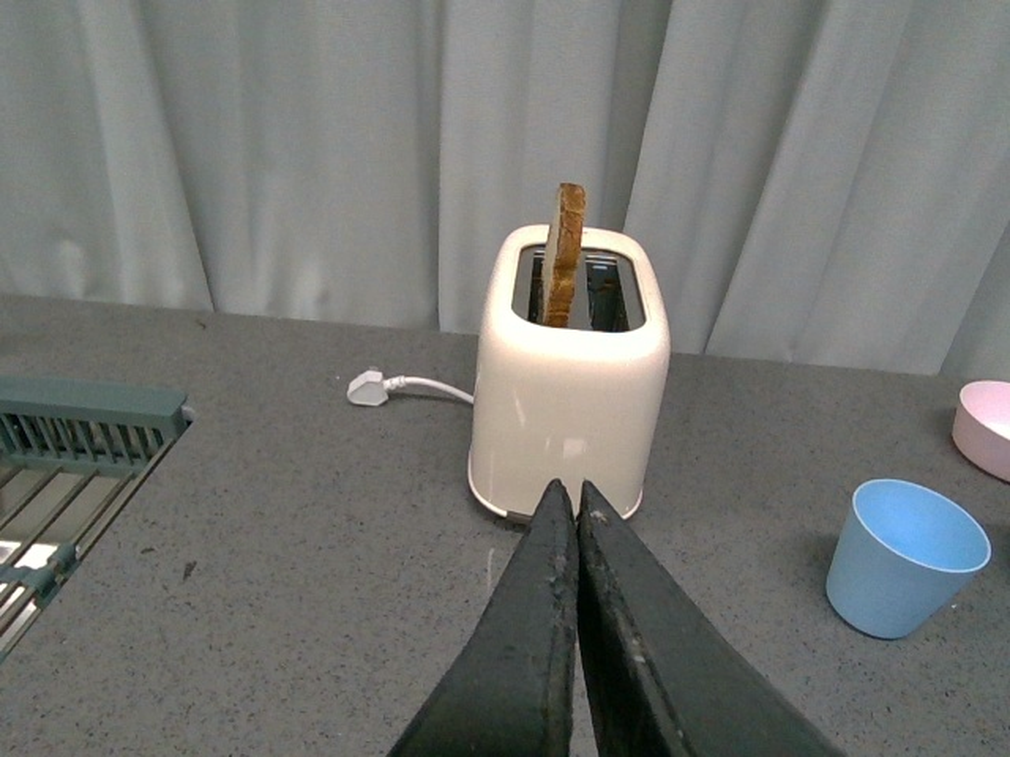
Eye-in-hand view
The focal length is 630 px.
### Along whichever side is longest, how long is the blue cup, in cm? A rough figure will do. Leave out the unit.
10

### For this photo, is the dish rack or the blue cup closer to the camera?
blue cup

